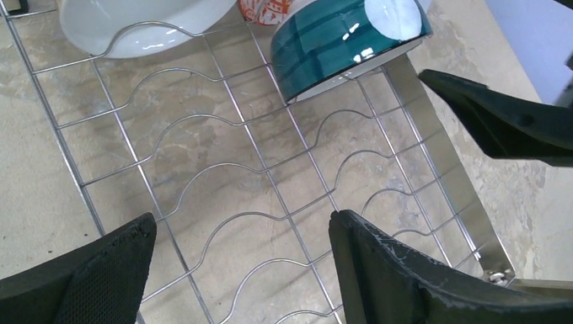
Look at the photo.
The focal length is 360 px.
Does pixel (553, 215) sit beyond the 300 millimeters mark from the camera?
Yes
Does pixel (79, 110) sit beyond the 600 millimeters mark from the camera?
No
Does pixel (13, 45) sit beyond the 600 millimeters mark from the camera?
No
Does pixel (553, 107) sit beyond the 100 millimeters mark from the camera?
Yes
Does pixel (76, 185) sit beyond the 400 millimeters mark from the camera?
No
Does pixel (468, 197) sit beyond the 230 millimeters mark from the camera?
Yes
